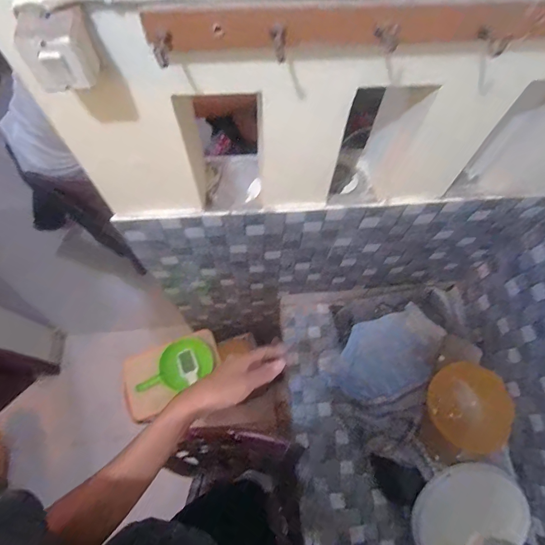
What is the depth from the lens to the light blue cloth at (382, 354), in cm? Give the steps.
Edges: (412, 302), (362, 404)
Physical size across the line of sight ≈ 35.0 cm
Size in pixels = sqrt((412 - 362)^2 + (404 - 302)^2) = 114 px
Focal length ≈ 350 px
Distance = focal length * physical size / size in pixels = 350 * 35.0 / 114 = 107.5 cm
